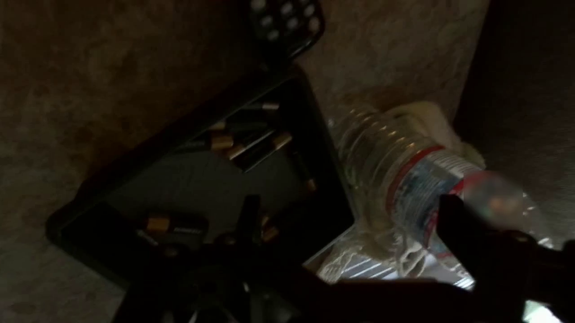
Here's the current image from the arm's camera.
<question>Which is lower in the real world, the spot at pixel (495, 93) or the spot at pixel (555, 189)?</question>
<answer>It's the spot at pixel (495, 93).</answer>
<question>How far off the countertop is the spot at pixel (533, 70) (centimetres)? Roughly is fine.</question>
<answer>It's 6 cm up.</answer>
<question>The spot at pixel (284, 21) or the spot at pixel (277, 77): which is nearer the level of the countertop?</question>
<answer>The spot at pixel (284, 21) is lower.</answer>
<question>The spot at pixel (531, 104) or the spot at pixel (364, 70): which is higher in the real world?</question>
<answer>The spot at pixel (531, 104) is higher.</answer>
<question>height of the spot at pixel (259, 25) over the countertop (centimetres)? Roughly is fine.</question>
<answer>It's 3 cm up.</answer>
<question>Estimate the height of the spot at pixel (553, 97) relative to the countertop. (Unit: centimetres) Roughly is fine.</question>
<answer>It's 8 cm up.</answer>
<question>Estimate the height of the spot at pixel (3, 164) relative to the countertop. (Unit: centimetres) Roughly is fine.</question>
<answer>Its height is 0 cm.</answer>
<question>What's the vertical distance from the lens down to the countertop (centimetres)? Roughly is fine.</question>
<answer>The camera is at 22 cm.</answer>
